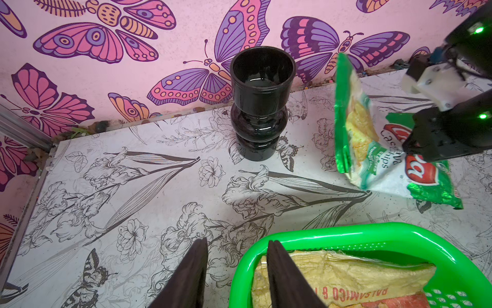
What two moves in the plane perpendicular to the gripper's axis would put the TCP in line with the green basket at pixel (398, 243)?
Go 19.2 cm to the right and 9.6 cm down.
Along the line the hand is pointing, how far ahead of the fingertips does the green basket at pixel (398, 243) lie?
7.4 cm forward.
